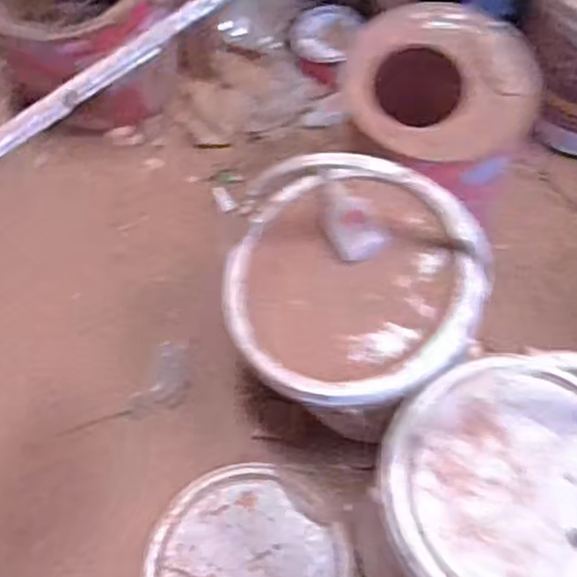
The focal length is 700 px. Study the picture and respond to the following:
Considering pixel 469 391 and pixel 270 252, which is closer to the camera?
pixel 469 391

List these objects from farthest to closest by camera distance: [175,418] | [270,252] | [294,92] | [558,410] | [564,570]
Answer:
[294,92] → [175,418] → [270,252] → [558,410] → [564,570]

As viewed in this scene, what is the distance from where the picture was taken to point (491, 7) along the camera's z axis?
668mm

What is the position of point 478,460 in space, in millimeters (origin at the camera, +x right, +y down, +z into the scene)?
(122, 109, 437)

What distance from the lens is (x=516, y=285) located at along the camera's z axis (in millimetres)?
729

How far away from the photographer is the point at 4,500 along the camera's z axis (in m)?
0.697

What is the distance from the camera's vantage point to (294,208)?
0.540 meters

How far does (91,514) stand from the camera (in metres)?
0.689

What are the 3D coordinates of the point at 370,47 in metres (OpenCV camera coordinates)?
(0.070, -0.201, 0.577)

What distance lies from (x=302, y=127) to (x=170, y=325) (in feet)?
0.883

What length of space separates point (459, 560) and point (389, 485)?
6.0 cm

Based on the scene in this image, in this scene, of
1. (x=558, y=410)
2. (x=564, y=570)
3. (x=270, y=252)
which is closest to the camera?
(x=564, y=570)

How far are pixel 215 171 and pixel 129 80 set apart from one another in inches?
6.05

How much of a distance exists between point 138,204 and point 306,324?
358 mm

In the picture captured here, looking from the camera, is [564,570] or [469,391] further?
[469,391]

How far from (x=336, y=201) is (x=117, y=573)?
1.305 feet

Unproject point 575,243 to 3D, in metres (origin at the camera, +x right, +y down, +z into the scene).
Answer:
(0.312, -0.050, 0.726)

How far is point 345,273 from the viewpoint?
51.1cm

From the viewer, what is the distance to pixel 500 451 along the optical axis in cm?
43.9

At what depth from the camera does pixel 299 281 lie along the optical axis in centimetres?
51.5

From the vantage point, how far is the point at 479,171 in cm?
55.0

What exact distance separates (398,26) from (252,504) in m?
0.441

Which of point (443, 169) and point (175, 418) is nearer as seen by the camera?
point (443, 169)
